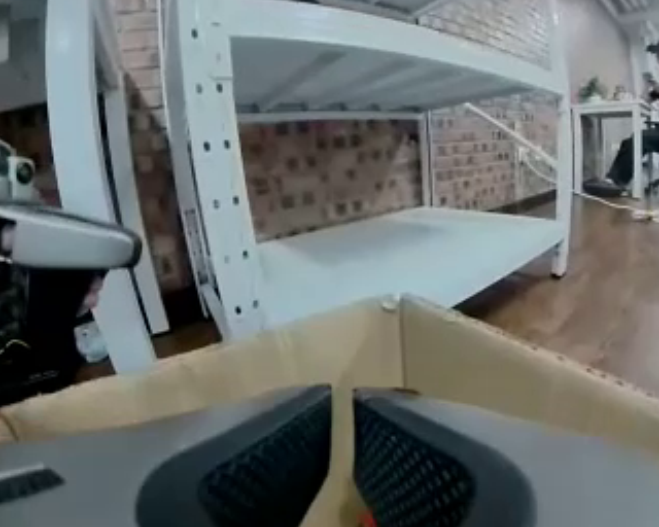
Give an estimate of the distance between point (316,147) and point (194,62).
[a] 48.3 inches
[b] 30.8 inches
[b]

Give an estimate of the distance between point (536,361) and point (544,165).
[a] 89.3 inches
[b] 187.5 inches
[c] 42.5 inches
[a]

Give an estimate of the distance between point (50,250) and point (398,3).
[a] 26.0 inches
[b] 13.1 inches
[c] 51.8 inches
[c]

Estimate the extra distance from the camera to point (398,3) compared with point (194,62).
[a] 5.9 inches
[b] 54.5 inches
[c] 26.1 inches
[d] 12.4 inches
[c]

